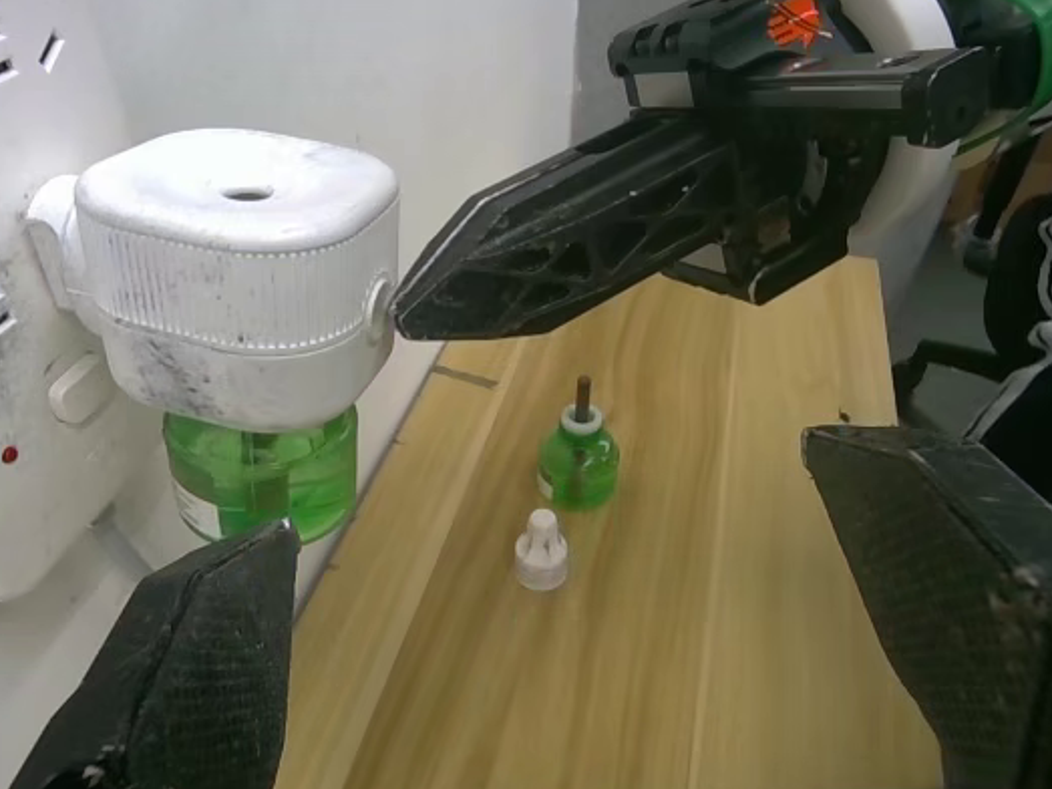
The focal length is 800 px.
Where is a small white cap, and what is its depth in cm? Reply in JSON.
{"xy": [542, 552], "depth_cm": 38.7}
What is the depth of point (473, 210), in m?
0.138
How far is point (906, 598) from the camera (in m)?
0.080
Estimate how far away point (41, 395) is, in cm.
17.8
